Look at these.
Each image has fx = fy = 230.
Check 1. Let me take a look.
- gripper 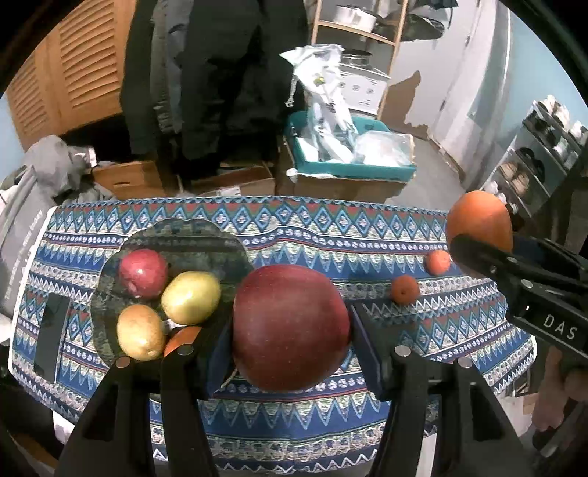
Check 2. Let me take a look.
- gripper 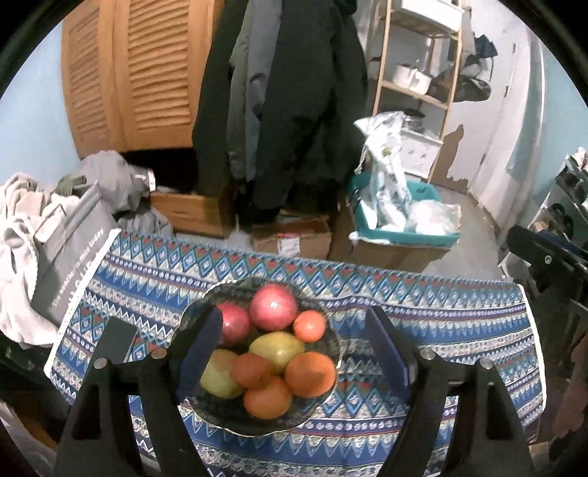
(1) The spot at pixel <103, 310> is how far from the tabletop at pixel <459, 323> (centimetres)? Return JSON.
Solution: {"estimate_cm": 74.3}
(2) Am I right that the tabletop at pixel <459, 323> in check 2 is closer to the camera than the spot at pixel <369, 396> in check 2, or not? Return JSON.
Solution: {"estimate": false}
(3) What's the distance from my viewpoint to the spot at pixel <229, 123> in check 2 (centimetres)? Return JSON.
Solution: {"estimate_cm": 50.3}
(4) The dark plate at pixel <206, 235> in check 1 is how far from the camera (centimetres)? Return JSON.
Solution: {"estimate_cm": 31.5}
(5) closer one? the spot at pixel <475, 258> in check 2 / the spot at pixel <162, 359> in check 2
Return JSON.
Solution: {"estimate": "spot at pixel <162, 359> in check 2"}
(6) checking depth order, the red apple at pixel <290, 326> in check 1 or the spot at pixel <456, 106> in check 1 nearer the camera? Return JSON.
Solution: {"estimate": "red apple at pixel <290, 326> in check 1"}
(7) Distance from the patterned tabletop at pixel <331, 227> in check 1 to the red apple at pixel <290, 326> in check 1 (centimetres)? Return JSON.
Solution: {"estimate_cm": 29.1}
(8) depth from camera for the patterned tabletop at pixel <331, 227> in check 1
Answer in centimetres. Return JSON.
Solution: {"estimate_cm": 36.5}
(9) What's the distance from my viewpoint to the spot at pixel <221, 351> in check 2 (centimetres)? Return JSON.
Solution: {"estimate_cm": 27.9}
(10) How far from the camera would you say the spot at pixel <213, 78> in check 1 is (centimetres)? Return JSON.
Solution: {"estimate_cm": 37.5}
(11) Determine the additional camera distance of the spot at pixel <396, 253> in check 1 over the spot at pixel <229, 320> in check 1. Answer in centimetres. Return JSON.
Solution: {"estimate_cm": 27.6}
